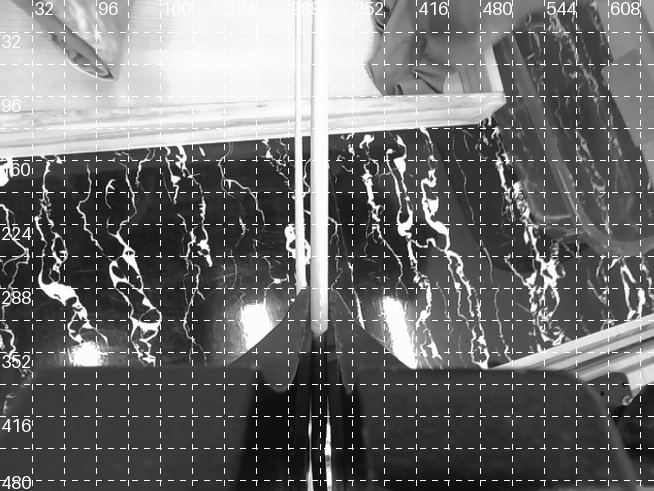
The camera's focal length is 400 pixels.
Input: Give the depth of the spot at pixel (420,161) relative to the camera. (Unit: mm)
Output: about 477 mm
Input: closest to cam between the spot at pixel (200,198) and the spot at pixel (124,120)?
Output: the spot at pixel (124,120)
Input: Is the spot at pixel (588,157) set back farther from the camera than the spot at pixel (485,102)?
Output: yes
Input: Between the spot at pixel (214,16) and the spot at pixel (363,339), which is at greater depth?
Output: the spot at pixel (214,16)
